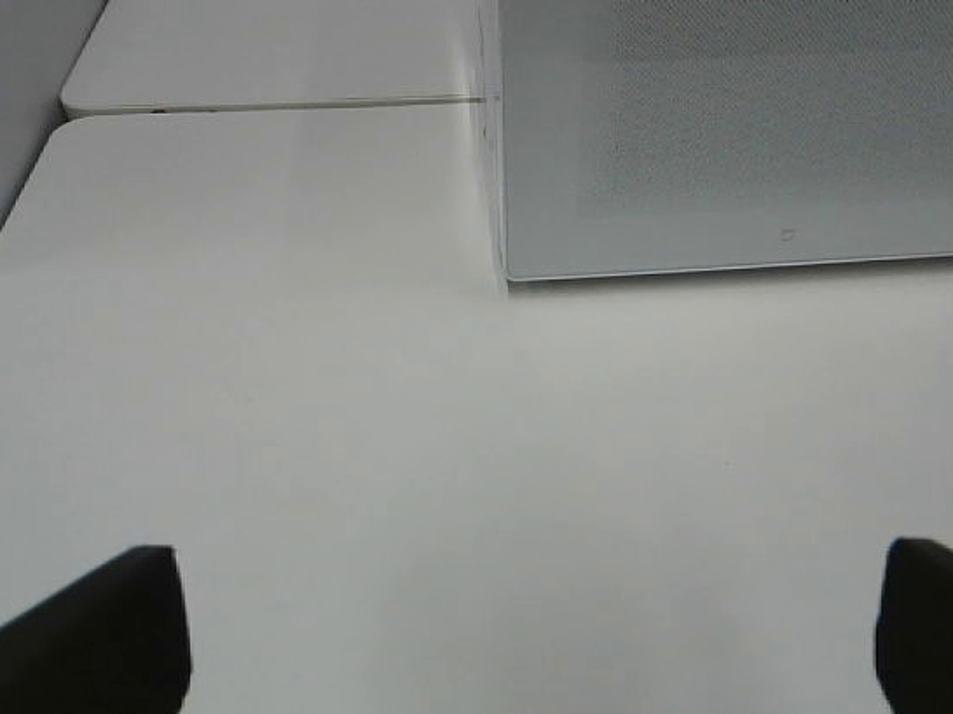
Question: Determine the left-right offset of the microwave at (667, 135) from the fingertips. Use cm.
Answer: 7.0 to the right

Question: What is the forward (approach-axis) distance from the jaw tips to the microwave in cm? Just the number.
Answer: 34.3

